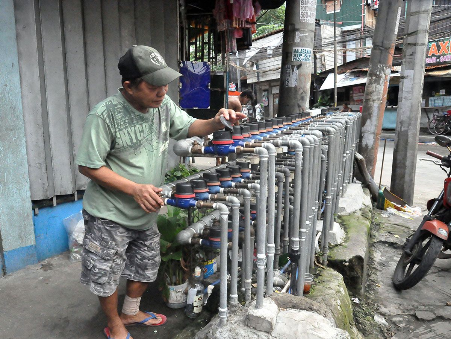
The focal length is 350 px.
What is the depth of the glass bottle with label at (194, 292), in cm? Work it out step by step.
Edges: (199, 266), (192, 318)
Real size ≈ 37.4 cm
Apparent size = √((199 - 192)² + (318 - 266)²) = 52 px
Depth = focal length · real size / apparent size = 350 · 37.4 / 52 = 251.7 cm
